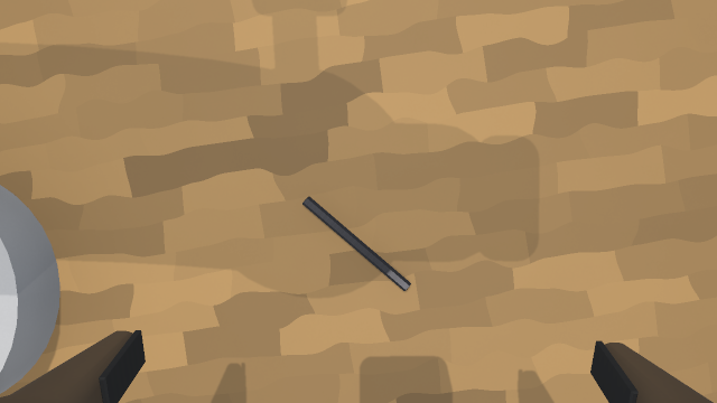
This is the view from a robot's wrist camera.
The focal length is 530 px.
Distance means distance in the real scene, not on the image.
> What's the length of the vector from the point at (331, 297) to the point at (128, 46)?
0.120 m
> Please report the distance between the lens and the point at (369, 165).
0.197 m
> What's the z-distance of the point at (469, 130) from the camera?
0.195 m
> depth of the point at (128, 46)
0.198 m
